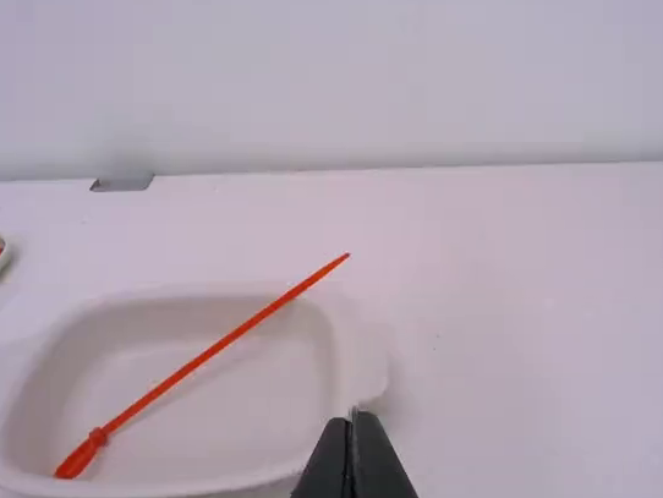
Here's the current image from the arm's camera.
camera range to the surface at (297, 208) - 0.492 metres
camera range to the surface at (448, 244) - 0.432 metres
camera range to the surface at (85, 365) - 0.322 metres
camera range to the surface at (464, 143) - 0.553 metres
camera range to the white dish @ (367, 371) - 0.281 metres
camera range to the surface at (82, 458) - 0.273 metres
